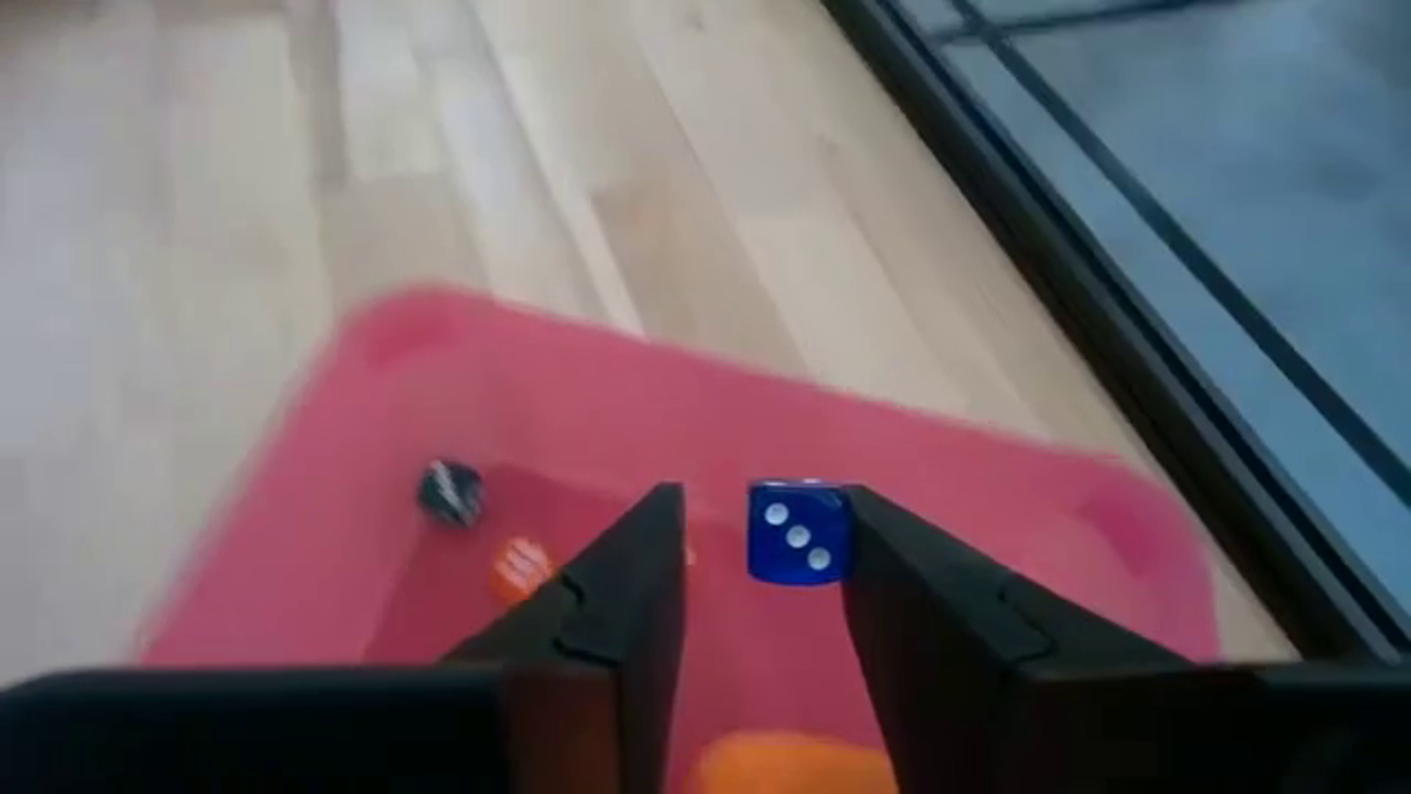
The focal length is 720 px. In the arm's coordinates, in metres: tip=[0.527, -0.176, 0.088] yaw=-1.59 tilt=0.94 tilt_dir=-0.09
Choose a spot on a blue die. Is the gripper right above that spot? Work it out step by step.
Blue die: pixel (796, 537)
Where the gripper would land: (772, 520)
Gap right in the picture ≈ 0.002 m
Gap up in the picture ≈ -0.006 m
Picture right, in the arm's axes = (cos(yaw), sin(yaw)) = (cos(-1.59), sin(-1.59)) = (-0.019, -1.000)
Picture up, in the arm's axes = (-sin(yaw), cos(yaw)) = (1.000, -0.019)
Move = gap right × picture right + gap up × picture up = 0.002 × (-0.019, -1.000) + (-0.006) × (1.000, -0.019) = (-0.006, -0.002) m
Target = tip + move = (0.527, -0.176) + (-0.006, -0.002) = (0.521, -0.178) m
Distance to move = √((-0.006)² + (-0.002)²) = 0.006 m
Lined up (within 0.02 m)? 0.006 < 0.02, so yes
